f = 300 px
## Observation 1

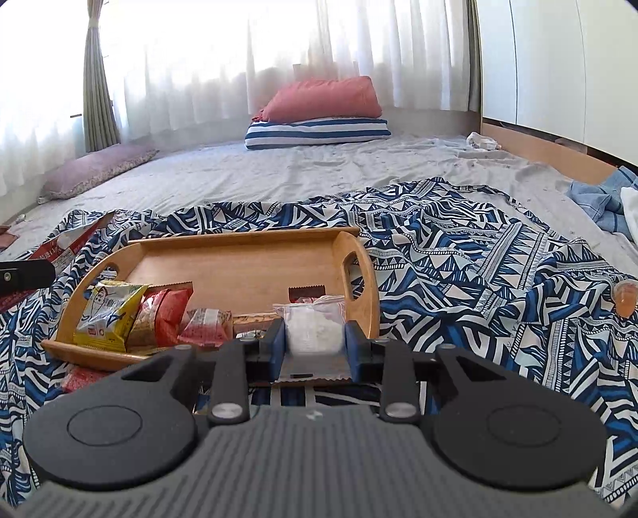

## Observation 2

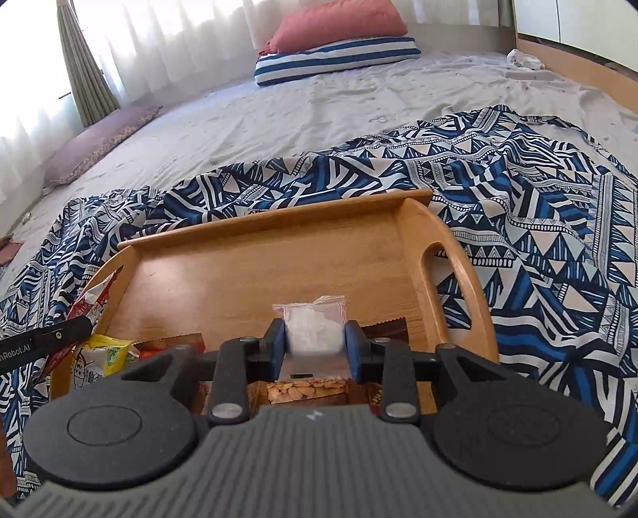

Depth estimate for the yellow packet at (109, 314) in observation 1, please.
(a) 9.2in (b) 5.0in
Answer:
a
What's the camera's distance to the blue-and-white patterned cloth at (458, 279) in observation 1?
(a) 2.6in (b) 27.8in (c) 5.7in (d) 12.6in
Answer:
d
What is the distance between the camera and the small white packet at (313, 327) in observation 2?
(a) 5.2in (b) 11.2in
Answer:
a
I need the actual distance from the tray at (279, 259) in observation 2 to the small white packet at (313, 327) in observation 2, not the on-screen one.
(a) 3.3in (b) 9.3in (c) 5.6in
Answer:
c
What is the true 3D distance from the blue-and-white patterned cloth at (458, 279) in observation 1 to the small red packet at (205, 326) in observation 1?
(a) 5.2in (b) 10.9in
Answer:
b
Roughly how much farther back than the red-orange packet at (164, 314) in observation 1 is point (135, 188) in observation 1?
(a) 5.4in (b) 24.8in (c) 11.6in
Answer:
b
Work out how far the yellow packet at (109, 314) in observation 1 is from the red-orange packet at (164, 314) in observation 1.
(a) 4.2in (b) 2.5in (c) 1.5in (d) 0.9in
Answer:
b
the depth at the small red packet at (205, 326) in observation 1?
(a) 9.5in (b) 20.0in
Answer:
a
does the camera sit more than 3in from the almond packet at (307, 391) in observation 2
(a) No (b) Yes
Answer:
b
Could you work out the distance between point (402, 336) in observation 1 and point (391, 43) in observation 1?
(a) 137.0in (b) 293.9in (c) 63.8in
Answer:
c
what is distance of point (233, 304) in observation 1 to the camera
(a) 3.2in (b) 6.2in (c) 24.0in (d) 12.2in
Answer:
d
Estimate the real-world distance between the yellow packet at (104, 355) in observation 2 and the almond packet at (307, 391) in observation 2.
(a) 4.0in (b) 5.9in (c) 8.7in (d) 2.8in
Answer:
b
